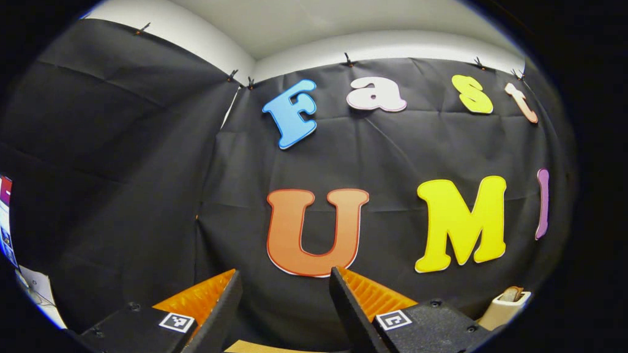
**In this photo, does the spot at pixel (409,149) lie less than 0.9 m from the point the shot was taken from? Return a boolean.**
True

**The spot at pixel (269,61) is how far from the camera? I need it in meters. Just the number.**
1.202

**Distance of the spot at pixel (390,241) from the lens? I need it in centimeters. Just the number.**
44.5

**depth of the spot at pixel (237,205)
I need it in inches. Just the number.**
22.5

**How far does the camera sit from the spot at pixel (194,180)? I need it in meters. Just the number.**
0.605

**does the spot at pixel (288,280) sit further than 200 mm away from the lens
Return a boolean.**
True

